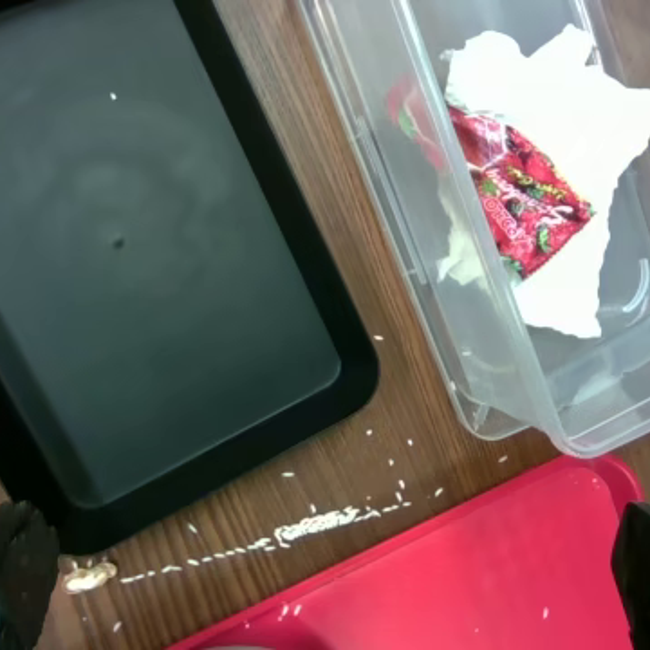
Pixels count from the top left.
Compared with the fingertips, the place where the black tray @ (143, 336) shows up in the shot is higher.
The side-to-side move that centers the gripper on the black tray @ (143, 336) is 10.3cm to the left.
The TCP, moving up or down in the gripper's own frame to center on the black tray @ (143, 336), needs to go 7.2cm down.
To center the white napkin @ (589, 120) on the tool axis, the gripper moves 14.8cm to the right and 3.1cm up.
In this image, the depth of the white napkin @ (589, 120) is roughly 33.9cm.
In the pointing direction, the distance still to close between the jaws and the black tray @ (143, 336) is 21.0cm.
